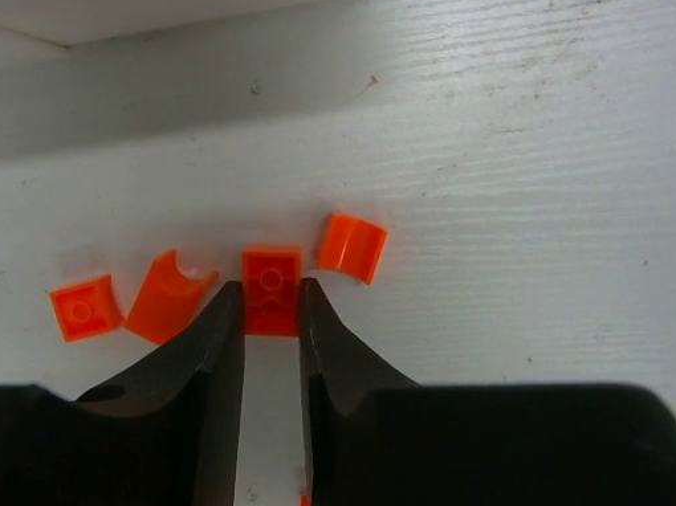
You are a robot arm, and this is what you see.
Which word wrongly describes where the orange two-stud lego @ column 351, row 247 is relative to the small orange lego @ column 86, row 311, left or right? Left.
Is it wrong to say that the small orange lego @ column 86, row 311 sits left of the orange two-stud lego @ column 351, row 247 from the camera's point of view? No.
